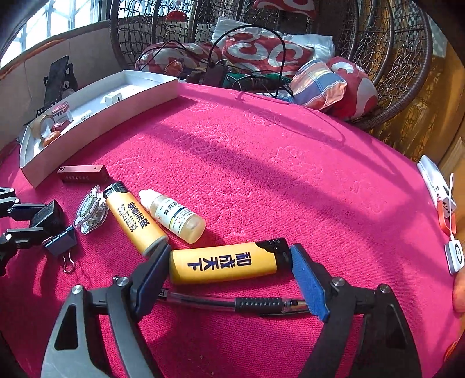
Q1. What are the coordinates, in inches, of the small bottle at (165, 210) in a camera-centered frame with axes x right, y down, z forward?
A1. -1.8, 0.4, 4.7

Q2. Report the vector from the camera to the yellow lighter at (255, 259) as three numbers in inches, with axes x right, y down, z forward.
A2. 0.6, 1.6, 4.2

